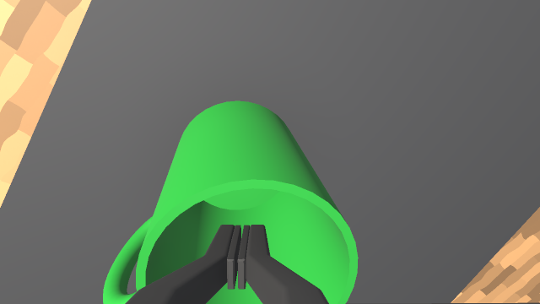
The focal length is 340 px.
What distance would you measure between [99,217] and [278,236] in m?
0.118

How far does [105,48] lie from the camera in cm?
18.3

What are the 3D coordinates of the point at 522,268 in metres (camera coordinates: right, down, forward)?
(0.212, 0.098, 0.285)

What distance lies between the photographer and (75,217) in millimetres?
215

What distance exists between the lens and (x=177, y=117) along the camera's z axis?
0.660 ft

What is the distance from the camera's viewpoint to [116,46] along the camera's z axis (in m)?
0.183

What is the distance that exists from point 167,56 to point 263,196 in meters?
0.103

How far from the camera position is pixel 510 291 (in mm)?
292

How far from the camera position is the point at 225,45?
0.624ft

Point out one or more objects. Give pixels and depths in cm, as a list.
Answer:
- mug (232, 163): 11.4 cm

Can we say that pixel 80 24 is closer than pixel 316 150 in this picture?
Yes

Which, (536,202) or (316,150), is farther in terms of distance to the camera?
(536,202)

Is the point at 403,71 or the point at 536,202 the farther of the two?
the point at 536,202

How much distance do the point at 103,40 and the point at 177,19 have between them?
0.134ft

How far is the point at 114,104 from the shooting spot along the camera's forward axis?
0.194 meters

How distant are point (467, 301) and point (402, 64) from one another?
21.6 centimetres

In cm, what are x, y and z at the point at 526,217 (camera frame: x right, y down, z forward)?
(19.9, 5.1, 26.4)

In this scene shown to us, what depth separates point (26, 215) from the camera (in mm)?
211
